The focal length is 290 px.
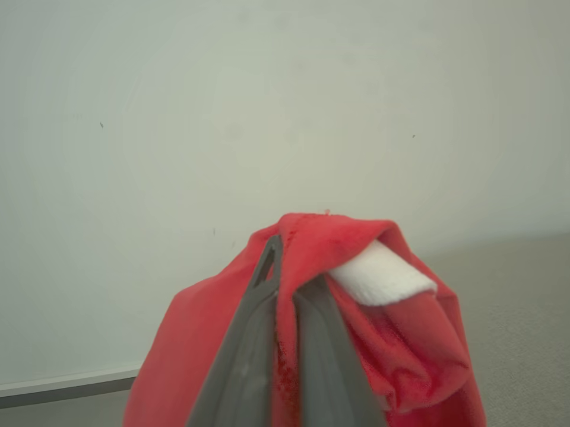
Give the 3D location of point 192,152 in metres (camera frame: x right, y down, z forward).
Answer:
(-0.152, -0.103, 0.497)

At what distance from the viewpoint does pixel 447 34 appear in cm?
48.0

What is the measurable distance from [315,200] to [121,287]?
41.3 cm

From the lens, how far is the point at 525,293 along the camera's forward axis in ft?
1.185

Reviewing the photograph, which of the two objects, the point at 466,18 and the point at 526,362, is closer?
the point at 526,362

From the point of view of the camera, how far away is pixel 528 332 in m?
0.300

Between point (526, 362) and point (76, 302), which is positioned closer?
point (526, 362)

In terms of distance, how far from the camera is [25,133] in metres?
0.455

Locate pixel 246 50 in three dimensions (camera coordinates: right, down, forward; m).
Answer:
(-0.057, -0.247, 0.456)

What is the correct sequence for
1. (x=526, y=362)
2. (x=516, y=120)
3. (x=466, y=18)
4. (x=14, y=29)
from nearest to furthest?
(x=526, y=362), (x=14, y=29), (x=466, y=18), (x=516, y=120)

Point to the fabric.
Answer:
[423,350]

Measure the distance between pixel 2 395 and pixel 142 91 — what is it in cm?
74.3

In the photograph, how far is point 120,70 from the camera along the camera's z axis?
444 mm

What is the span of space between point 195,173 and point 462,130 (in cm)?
50.0

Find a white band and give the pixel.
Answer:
(378,275)

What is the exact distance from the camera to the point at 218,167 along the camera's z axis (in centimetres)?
51.1

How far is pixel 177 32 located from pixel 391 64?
336 millimetres

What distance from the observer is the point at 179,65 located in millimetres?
452

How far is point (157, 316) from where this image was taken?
0.597m
